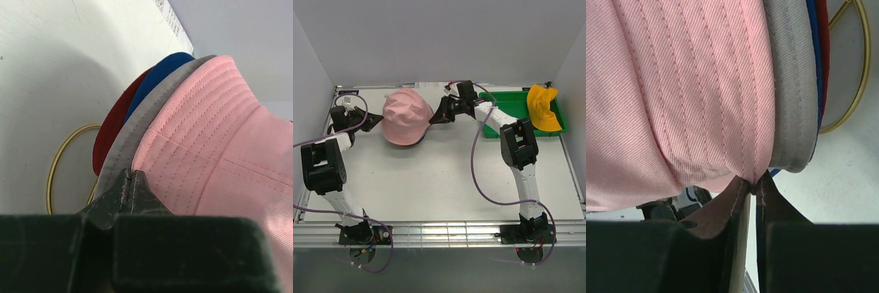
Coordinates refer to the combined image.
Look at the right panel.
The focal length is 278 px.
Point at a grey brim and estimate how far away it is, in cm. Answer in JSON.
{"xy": [787, 74], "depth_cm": 11.2}
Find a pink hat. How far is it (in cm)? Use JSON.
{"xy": [647, 74], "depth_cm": 10.5}
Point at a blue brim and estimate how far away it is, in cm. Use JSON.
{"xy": [814, 24], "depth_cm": 11.2}
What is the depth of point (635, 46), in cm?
10.2
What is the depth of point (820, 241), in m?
0.03
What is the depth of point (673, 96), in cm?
10.9
